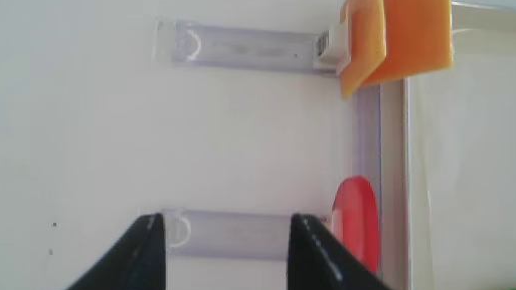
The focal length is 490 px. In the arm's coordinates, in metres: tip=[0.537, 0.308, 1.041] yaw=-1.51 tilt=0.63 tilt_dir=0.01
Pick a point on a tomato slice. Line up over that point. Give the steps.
Tomato slice: at (357, 221)
Going straight down, the gripper lands at: (212, 244)
Error right in the image ≈ 0.091 m
Error up in the image ≈ 0.013 m
Image right, in the arm's axes = (cos(yaw), sin(yaw)) = (cos(-1.51), sin(-1.51)) = (0.061, -0.998)
Image up, in the arm's axes = (-sin(yaw), cos(yaw)) = (0.998, 0.061)
Move = error right × image right + error up × image up = 0.091 × (0.061, -0.998) + 0.013 × (0.998, 0.061) = (0.019, -0.090) m
Goal = tip + move = (0.537, 0.308) + (0.019, -0.090) = (0.556, 0.218) m
Length of the move = √(0.019² + (-0.090)²) = 0.092 m
Lined up already (within 0.02 m)? 0.092 ≥ 0.02, so no
